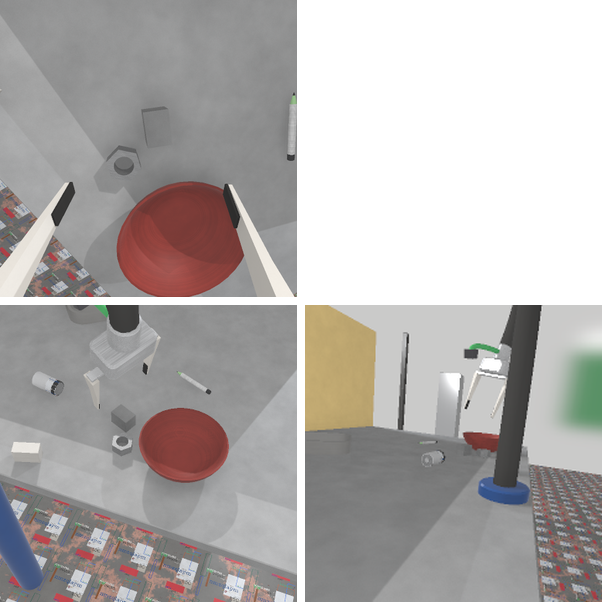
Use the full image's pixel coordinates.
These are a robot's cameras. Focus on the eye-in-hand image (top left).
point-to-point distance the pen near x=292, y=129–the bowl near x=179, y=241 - 9.1 inches
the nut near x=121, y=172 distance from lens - 11.2 inches
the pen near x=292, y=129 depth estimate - 11.5 inches
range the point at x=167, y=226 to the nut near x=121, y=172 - 4.4 inches
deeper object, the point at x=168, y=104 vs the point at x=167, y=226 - the point at x=167, y=226
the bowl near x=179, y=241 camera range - 13.0 inches
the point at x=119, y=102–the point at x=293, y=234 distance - 14.0 inches
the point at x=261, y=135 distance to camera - 11.8 inches
